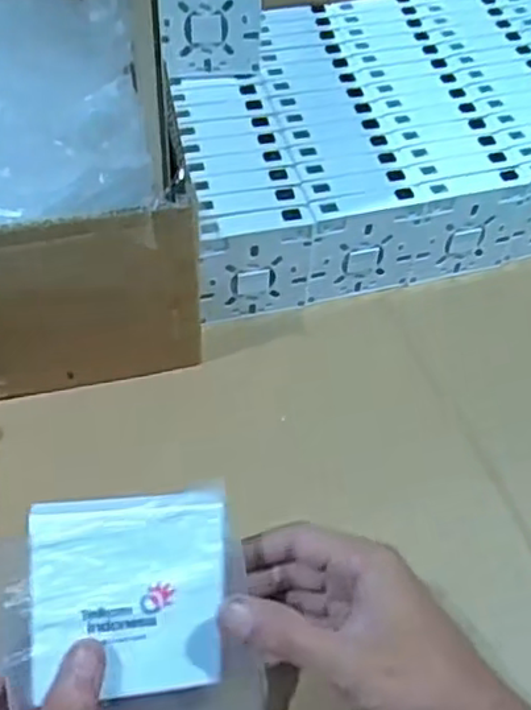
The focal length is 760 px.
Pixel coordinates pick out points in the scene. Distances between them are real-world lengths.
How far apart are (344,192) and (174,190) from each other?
16.0cm

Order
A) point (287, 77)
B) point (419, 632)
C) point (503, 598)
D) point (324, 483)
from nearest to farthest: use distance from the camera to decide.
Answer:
point (419, 632), point (503, 598), point (324, 483), point (287, 77)

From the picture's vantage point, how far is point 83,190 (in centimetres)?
43.9

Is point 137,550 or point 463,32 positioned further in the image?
point 463,32

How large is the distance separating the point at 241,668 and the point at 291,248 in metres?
0.283

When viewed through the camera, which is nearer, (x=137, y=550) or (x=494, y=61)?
(x=137, y=550)

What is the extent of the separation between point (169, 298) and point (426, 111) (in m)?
0.281

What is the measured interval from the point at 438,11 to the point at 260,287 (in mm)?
349

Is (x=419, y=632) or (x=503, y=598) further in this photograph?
(x=503, y=598)

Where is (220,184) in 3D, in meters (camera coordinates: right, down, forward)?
(-0.032, -0.122, 0.543)

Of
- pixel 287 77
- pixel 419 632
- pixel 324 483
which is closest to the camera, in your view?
pixel 419 632

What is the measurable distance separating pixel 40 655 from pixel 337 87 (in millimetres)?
481

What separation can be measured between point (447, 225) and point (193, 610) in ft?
1.148

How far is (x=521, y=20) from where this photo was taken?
2.290 feet

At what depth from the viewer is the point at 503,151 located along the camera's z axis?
578mm

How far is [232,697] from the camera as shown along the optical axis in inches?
14.53

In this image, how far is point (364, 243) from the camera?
0.554 meters

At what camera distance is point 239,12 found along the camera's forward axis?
1.929 feet

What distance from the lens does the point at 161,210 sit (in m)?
0.424

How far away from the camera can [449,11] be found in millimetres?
703

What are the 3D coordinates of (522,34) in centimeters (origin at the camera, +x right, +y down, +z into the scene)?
(23.5, -29.2, 68.3)

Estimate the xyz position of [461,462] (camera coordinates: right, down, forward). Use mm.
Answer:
(131, 72, 502)

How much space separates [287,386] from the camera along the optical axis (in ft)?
1.761
